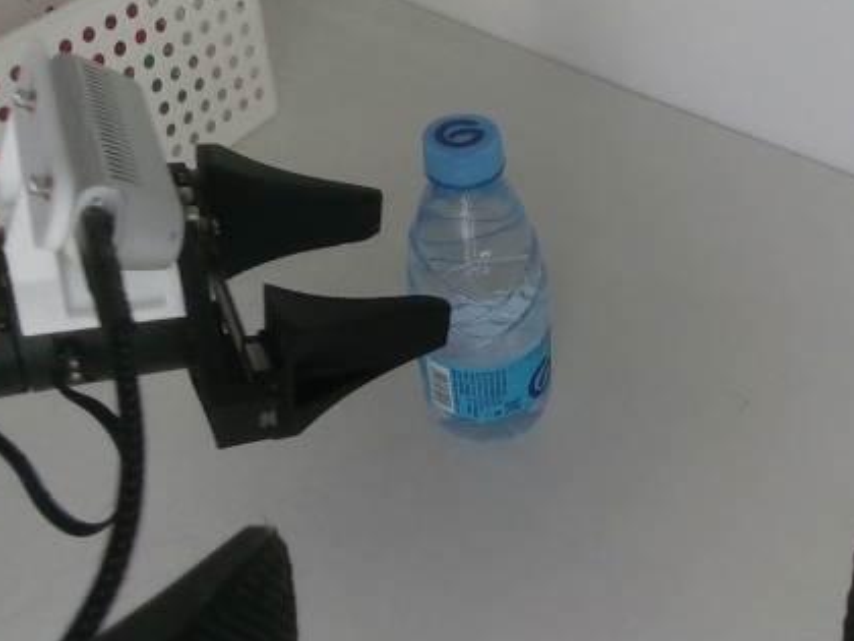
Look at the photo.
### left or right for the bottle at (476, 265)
Left, no doubt.

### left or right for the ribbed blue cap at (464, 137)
Left, no doubt.

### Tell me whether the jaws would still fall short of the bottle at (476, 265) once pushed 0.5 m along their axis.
no

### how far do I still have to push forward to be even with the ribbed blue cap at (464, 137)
263 mm along the approach axis.

